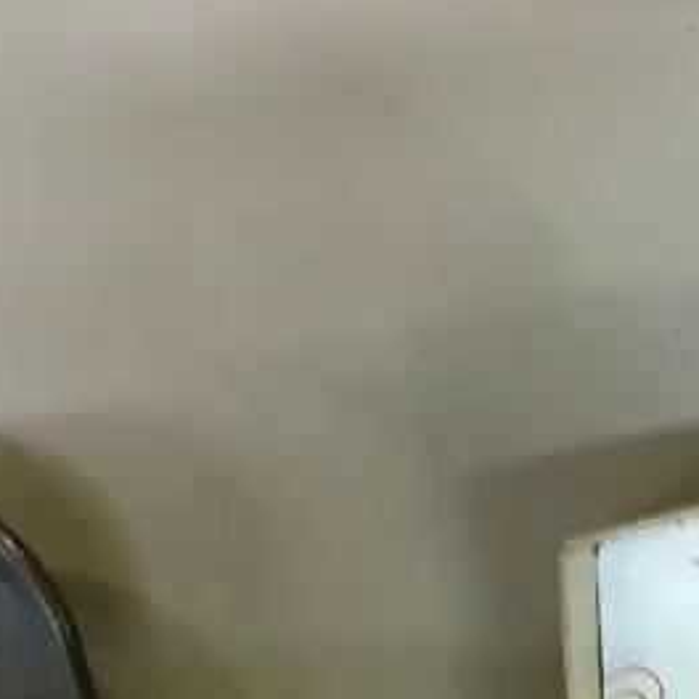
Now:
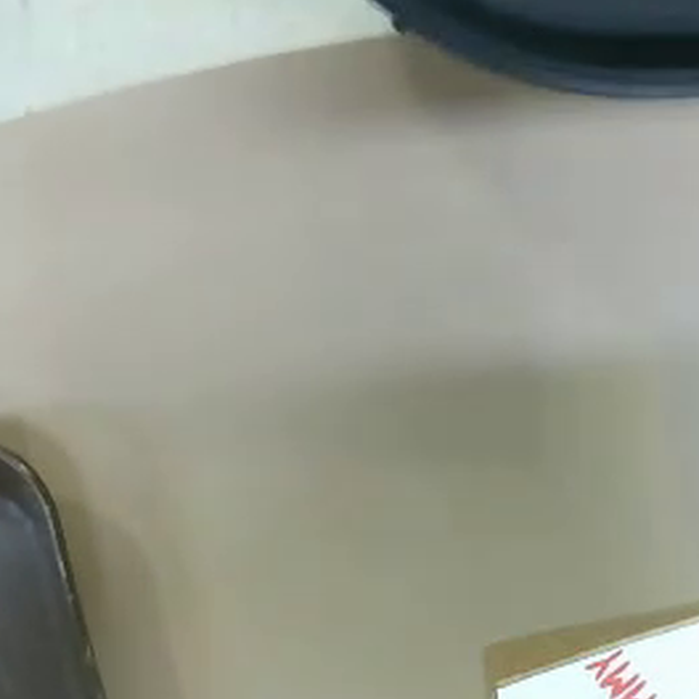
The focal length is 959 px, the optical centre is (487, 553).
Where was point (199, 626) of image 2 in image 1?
out of view
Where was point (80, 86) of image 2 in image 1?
out of view
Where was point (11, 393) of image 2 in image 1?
out of view
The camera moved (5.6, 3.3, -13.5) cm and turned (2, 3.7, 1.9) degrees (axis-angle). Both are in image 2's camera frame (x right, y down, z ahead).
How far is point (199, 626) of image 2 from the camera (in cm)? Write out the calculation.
Match in image 1: out of view, so can't triangulate
Depth ≈ 32.1 cm
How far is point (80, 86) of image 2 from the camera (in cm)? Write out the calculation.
Match in image 1: out of view, so can't triangulate
Depth ≈ 27.2 cm
